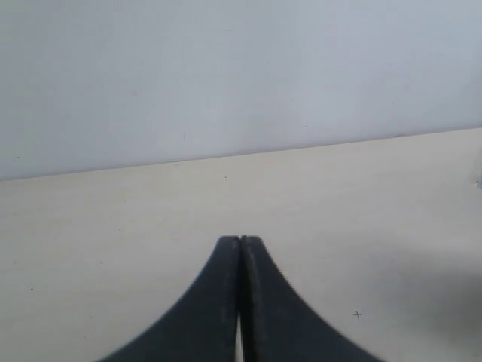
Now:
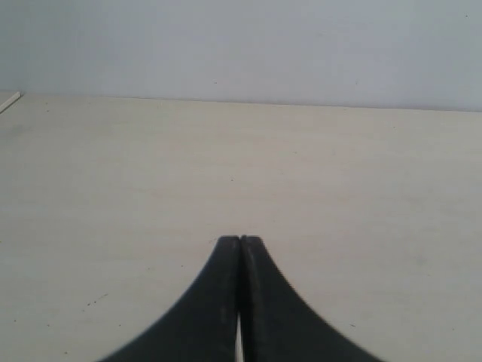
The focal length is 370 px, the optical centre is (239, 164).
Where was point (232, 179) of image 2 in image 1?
[30, 291]
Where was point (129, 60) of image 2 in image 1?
out of view
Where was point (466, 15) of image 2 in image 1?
[267, 68]
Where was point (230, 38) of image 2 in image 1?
[26, 108]
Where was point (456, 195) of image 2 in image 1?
[281, 248]
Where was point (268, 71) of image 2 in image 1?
[82, 138]
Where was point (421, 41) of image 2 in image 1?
[233, 94]
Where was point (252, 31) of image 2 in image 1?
[52, 98]
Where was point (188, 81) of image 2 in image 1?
out of view
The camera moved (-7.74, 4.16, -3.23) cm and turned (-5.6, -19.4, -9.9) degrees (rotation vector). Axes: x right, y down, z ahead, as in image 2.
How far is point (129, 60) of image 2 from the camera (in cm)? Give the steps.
Same point in image 1: out of view, so can't triangulate
Estimated depth: about 65.7 cm
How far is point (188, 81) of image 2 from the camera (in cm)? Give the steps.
Same point in image 1: out of view, so can't triangulate
Estimated depth: about 67.9 cm
